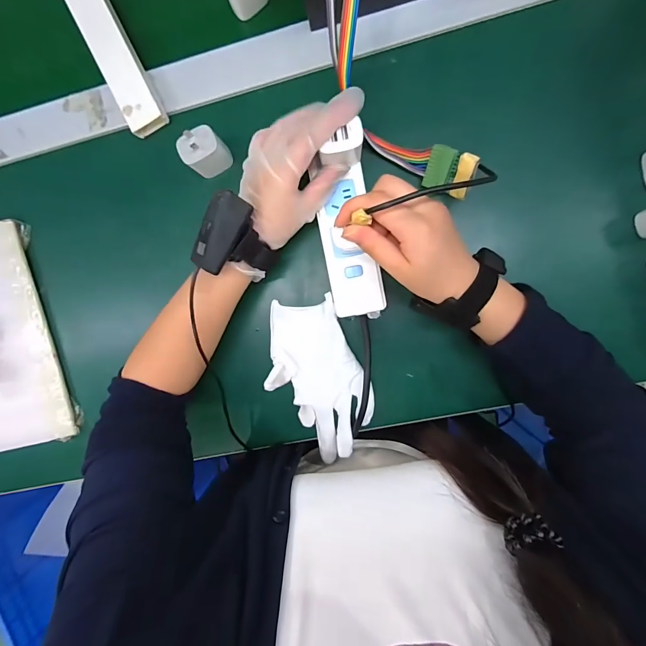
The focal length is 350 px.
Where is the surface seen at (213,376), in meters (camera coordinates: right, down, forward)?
(-0.136, 0.067, 0.431)

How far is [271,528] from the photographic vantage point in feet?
0.842

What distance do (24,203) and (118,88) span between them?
0.590 feet

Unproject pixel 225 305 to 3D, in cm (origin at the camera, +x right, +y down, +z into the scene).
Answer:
(-9.9, -1.8, 35.3)

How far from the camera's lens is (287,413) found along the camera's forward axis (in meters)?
0.401

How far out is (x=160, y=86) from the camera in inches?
15.36

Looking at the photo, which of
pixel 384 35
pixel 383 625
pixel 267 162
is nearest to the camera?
pixel 383 625

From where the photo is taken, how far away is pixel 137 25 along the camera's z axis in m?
0.423

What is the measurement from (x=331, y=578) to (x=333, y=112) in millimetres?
349

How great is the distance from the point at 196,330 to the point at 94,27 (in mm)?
344

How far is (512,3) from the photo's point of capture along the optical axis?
338mm

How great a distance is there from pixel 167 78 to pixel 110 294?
26.2 centimetres

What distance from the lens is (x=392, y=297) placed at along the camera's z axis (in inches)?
15.14

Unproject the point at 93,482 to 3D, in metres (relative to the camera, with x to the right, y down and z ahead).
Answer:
(-0.185, 0.129, 0.279)

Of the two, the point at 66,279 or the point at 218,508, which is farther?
the point at 66,279

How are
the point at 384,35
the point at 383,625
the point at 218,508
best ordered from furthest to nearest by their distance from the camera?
1. the point at 384,35
2. the point at 218,508
3. the point at 383,625

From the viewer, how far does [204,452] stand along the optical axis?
1.398 ft

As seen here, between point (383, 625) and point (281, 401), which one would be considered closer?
point (383, 625)

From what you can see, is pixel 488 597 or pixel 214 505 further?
pixel 214 505

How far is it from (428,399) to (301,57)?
39.7 centimetres

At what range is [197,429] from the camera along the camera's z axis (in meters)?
0.433

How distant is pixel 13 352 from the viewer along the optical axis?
42.7 centimetres

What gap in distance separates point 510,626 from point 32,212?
58.9 centimetres
